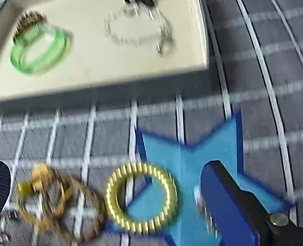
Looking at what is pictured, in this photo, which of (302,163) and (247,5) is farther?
(247,5)

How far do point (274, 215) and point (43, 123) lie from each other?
229mm

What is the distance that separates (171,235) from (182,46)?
0.17 metres

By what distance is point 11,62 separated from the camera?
29.6 cm

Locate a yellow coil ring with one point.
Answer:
(141,197)

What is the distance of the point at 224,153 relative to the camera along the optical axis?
0.645 ft

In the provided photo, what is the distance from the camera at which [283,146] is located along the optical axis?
185mm

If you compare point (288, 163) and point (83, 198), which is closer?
point (288, 163)

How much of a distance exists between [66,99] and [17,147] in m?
0.08

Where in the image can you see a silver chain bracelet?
(140, 33)

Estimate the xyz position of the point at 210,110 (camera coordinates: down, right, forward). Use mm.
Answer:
(-9, 48, 216)

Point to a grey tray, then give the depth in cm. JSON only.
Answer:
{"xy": [77, 96], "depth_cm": 22.9}

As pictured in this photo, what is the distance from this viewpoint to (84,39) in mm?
294

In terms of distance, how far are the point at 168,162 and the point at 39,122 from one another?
138 millimetres

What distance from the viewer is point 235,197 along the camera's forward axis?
0.09 metres

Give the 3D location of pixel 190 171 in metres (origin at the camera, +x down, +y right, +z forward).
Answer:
(0.036, 0.029, 0.197)

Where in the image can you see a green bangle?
[42,52]

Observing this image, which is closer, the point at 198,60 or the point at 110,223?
the point at 110,223

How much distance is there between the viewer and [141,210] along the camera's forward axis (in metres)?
0.19

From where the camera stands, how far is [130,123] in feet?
0.75

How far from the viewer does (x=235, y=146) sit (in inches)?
7.73
